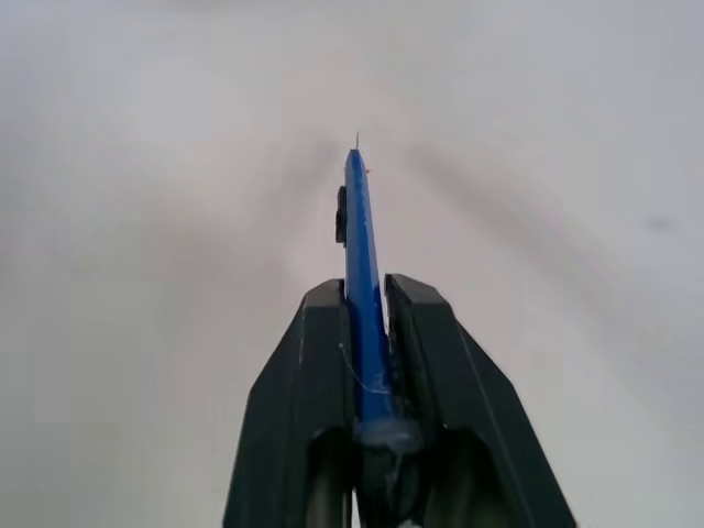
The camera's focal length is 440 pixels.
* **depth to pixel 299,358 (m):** 0.066
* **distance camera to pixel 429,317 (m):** 0.072
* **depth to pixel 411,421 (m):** 0.062
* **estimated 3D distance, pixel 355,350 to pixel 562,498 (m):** 0.035
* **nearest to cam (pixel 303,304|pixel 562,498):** pixel 562,498
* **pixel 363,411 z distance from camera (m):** 0.064
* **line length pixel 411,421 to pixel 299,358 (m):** 0.019
